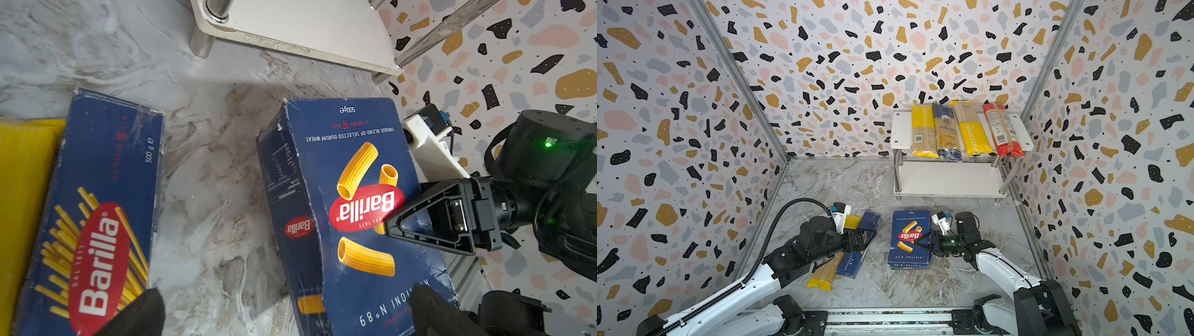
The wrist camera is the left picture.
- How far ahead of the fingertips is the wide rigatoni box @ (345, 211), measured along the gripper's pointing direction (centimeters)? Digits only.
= 11.2
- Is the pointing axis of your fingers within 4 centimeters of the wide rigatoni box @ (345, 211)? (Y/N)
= N
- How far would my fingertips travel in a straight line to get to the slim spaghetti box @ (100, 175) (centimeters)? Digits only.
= 18.2
